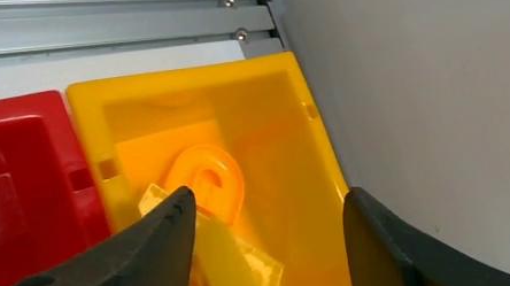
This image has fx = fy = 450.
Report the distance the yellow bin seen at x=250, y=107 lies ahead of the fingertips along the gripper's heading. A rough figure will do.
0.10 m.
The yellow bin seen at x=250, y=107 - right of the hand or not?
No.
